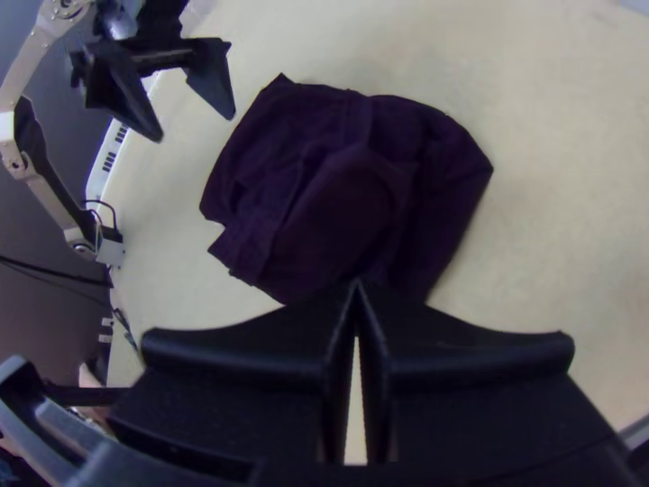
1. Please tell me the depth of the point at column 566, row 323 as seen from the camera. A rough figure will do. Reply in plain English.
The depth of the point at column 566, row 323 is 17 centimetres.
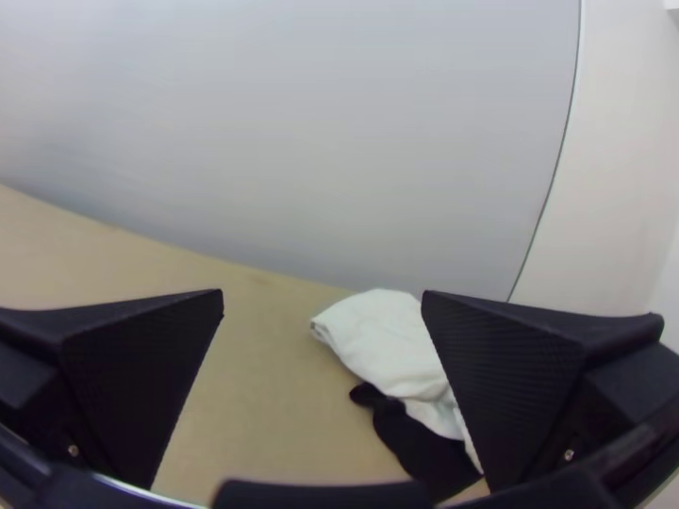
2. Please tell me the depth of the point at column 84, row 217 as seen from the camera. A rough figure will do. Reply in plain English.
The depth of the point at column 84, row 217 is 49 centimetres.
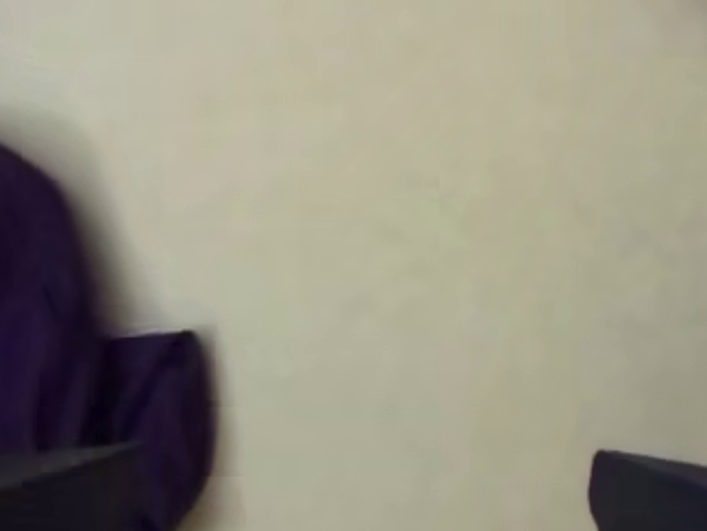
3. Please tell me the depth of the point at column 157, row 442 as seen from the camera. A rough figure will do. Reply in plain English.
The depth of the point at column 157, row 442 is 33 centimetres.
